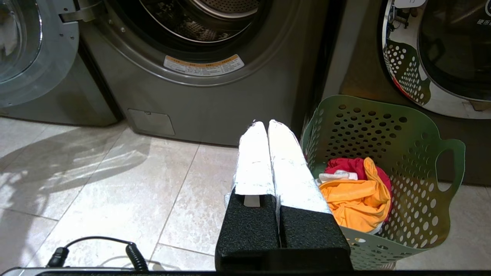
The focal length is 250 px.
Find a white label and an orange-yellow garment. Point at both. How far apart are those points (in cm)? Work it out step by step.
White label: pixel (217, 68), depth ≈ 74.6 cm
Orange-yellow garment: pixel (357, 197), depth ≈ 64.8 cm
Gap across the image ≈ 52.8 cm
Depth gap = 74.6 - 64.8 = 9.8 cm
Distance = sqrt(gap across the image^2 + depth gap^2) = sqrt(52.8^2 + 9.8^2) = 53.7 cm
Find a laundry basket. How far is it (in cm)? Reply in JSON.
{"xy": [358, 127], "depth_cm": 73.7}
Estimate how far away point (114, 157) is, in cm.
97.1
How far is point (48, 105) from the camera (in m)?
0.998
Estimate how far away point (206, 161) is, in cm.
94.8
